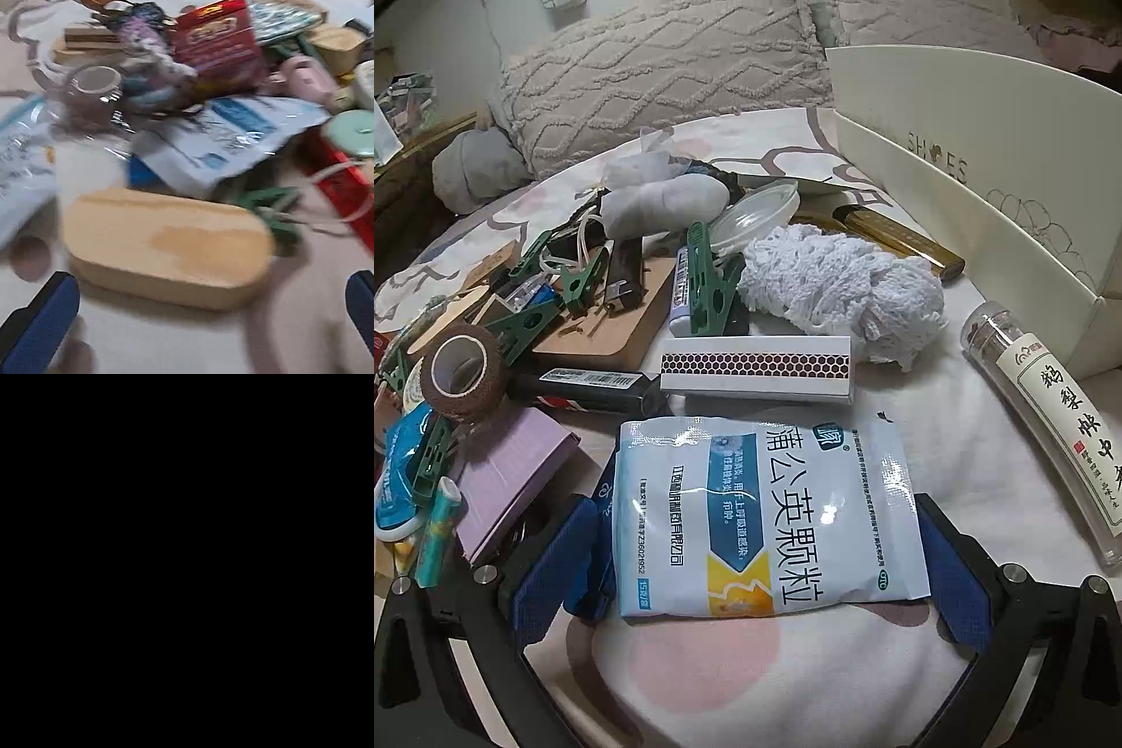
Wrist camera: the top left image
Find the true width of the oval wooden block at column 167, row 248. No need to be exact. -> About 43mm across.
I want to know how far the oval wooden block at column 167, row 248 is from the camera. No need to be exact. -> I'd say 116mm.
